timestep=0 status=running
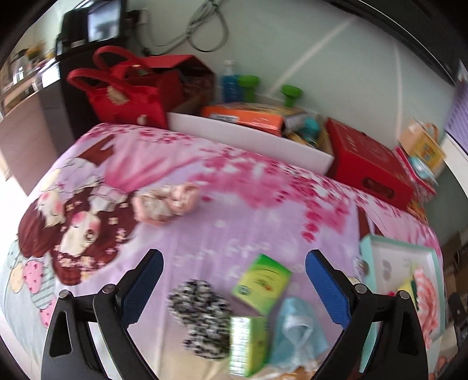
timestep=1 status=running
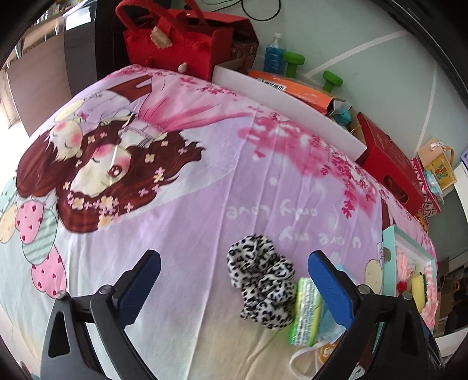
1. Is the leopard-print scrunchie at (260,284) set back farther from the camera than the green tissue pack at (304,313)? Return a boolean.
true
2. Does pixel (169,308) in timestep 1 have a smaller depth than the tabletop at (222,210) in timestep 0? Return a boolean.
true
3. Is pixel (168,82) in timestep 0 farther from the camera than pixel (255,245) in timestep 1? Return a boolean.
true
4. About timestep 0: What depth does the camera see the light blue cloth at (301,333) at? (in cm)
12.9
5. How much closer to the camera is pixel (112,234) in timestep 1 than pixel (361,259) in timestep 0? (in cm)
9.0
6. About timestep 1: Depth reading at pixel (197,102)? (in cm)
28.7
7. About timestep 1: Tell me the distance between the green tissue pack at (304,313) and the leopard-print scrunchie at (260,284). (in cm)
4.8
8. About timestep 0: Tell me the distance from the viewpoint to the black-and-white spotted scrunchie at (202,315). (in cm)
15.5
